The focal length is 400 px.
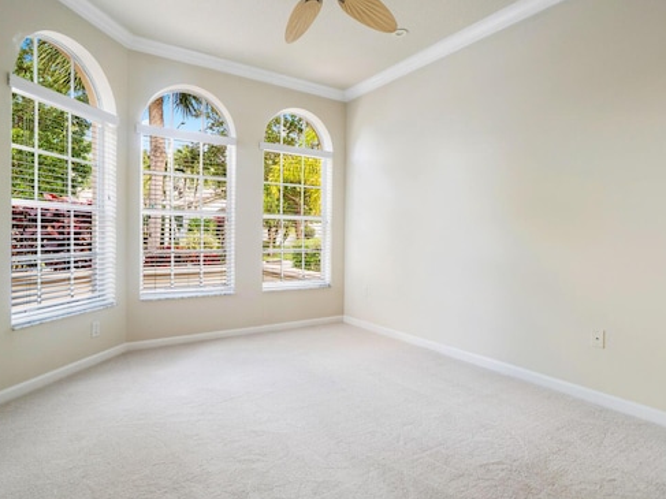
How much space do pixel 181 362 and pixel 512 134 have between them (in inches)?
131

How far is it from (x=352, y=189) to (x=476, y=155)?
1.75 meters

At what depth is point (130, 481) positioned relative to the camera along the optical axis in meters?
1.78

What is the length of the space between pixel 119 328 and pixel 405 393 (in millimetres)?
2564

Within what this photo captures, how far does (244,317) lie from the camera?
4.35 m

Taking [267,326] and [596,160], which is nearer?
[596,160]

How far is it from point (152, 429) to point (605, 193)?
3.19 meters

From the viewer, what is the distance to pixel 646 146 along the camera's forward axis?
2577mm

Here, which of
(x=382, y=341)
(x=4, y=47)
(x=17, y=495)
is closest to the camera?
(x=17, y=495)

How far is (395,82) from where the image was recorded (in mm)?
4330

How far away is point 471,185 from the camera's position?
11.9 ft

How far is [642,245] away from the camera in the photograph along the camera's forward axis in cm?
261

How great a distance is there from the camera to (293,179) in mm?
4751

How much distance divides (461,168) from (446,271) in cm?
95

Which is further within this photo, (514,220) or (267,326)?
(267,326)

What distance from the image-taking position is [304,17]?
2598 millimetres

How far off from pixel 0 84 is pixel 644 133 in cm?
402

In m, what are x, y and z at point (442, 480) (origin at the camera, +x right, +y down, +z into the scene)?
(0.49, 1.05, 1.91)

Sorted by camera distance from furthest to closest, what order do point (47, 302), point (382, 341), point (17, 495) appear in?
1. point (382, 341)
2. point (47, 302)
3. point (17, 495)

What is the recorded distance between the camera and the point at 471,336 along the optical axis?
3626 mm

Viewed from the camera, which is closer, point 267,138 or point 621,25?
point 621,25

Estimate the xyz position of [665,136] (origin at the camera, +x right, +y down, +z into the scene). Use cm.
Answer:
(197, -68, 250)

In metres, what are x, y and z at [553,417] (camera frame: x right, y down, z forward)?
(1.35, 1.03, 2.61)
